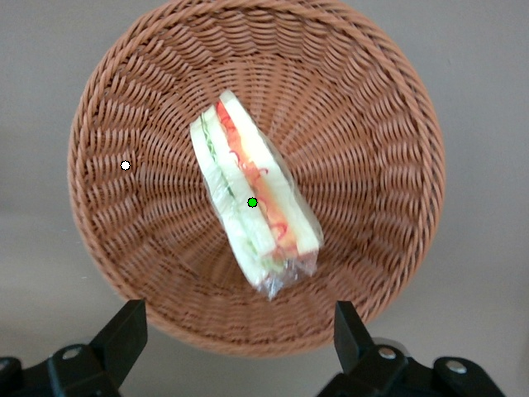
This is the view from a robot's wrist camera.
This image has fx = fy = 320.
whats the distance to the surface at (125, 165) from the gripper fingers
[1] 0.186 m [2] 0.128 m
[1] 0.186 m
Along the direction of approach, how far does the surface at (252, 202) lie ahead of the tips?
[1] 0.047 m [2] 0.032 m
[1] 0.047 m
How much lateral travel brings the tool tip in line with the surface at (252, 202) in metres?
right by 0.003 m
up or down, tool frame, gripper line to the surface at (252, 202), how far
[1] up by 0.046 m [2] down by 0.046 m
[1] up by 0.046 m
